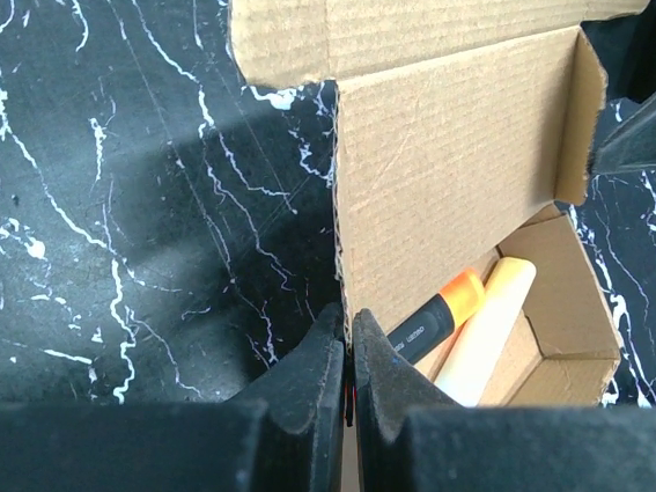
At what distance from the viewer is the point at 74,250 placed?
21.0 cm

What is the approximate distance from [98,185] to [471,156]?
154mm

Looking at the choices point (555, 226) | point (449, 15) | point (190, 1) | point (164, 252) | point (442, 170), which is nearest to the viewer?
point (449, 15)

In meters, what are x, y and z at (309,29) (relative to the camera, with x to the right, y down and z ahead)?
(-0.004, -0.047, 0.111)

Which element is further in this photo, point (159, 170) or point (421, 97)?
point (159, 170)

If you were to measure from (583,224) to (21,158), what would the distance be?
346 mm

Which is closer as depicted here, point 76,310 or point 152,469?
point 152,469

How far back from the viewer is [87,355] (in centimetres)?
20.6

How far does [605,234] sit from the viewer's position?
0.367 m

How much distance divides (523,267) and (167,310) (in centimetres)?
20.0

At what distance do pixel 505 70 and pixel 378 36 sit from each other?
7.0cm

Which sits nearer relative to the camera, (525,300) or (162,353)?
(162,353)

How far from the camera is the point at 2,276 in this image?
0.650ft

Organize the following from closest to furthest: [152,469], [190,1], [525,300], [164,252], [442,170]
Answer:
[152,469] < [442,170] < [164,252] < [190,1] < [525,300]

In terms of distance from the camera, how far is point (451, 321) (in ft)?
0.828

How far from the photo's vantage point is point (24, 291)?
20.1cm

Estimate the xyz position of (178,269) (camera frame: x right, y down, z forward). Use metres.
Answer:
(-0.066, 0.010, 0.227)

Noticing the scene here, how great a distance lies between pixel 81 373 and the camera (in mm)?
204

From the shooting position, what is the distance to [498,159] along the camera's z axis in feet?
0.637

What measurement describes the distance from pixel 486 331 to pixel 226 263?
148mm

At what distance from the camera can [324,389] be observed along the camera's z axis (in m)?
0.086

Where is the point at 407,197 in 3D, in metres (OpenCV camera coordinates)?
(0.026, -0.015, 0.160)

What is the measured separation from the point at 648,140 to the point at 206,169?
0.202m
